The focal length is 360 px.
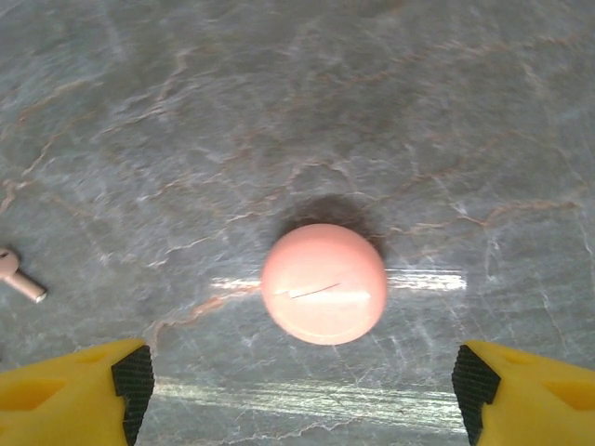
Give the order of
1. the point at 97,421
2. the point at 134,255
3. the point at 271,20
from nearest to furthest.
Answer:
the point at 97,421
the point at 271,20
the point at 134,255

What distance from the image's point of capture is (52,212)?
16.7 centimetres

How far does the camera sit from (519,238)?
135 millimetres

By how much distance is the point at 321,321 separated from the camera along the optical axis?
0.452ft

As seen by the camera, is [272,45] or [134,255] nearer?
[272,45]

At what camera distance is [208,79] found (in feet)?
0.441

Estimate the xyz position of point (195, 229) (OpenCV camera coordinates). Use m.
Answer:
(-0.046, 0.004, 0.157)

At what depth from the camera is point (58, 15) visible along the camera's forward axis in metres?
0.136

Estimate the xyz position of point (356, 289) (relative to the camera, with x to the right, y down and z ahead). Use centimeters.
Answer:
(2.0, 2.5, 13.2)

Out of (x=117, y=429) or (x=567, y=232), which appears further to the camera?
(x=567, y=232)

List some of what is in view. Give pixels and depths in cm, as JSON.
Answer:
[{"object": "pink case", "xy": [323, 283], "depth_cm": 13.3}]

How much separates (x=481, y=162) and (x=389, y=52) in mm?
50

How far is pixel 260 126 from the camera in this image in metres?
0.137

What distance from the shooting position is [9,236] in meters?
0.177

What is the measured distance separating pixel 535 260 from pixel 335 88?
0.099 metres

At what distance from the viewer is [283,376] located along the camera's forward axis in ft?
0.580

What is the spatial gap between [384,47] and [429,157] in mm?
41

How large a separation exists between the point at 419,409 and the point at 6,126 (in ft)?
0.737
